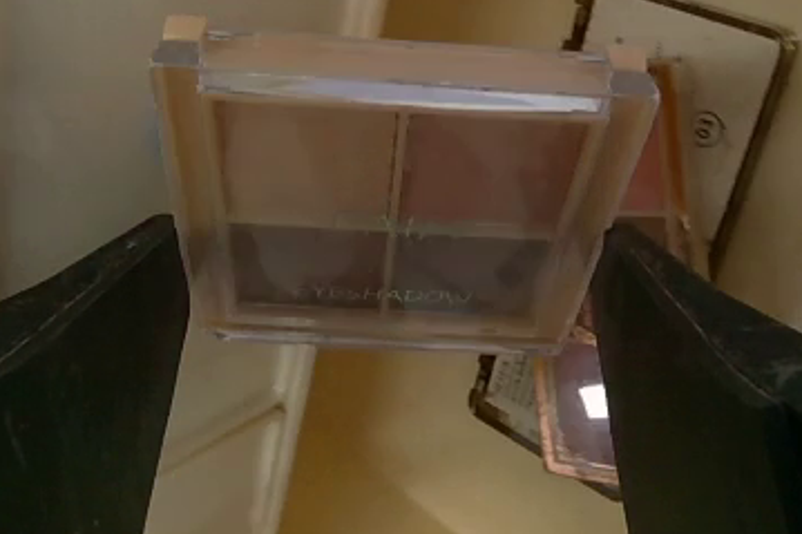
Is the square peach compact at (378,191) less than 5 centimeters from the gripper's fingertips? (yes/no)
Yes

